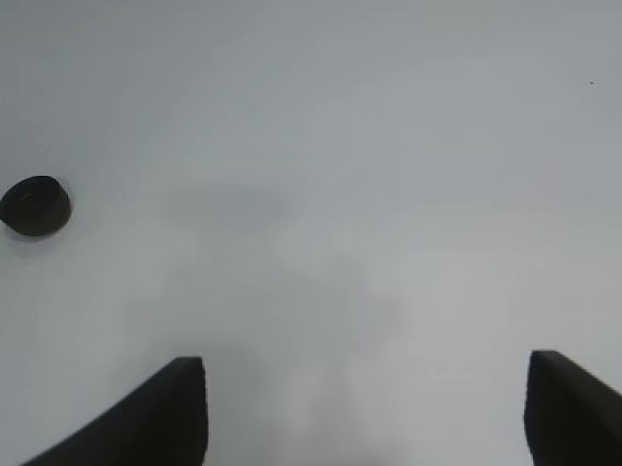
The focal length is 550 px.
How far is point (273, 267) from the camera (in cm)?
39.1
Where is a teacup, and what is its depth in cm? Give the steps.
Position in the image: (35, 206)
Edges: (36, 176), (36, 236)
Span in pixels = 236 − 176 = 60 px
True span ≈ 4.4 cm
Depth = focal length × true span ÷ span in pixels = 550 × 4.4 ÷ 60 = 40.3 cm
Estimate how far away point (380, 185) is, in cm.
42.6
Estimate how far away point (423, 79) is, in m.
0.486
